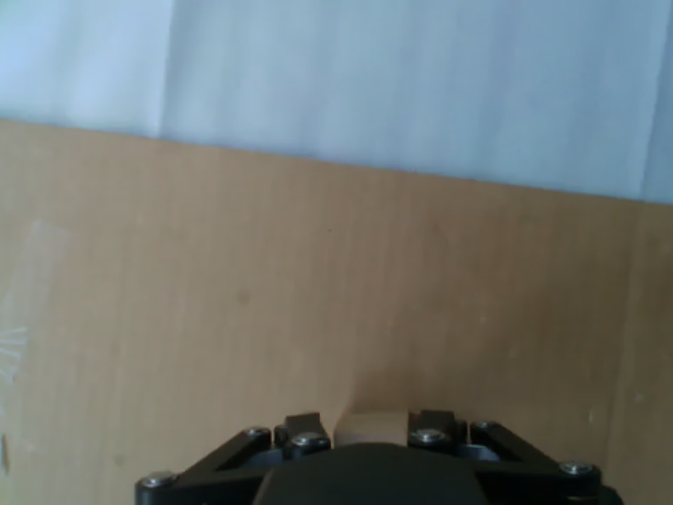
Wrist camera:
> the cardboard near (347,267) further than 60 cm from cam
Reply YES or NO.
NO
> What's the distance to the spot at (466,177) from the camera position?
About 27.7 cm.
> Depth reading at the spot at (401,399)?
About 27.8 cm from the camera.
> distance from camera to the spot at (239,46)?
It's roughly 29.1 cm from the lens.
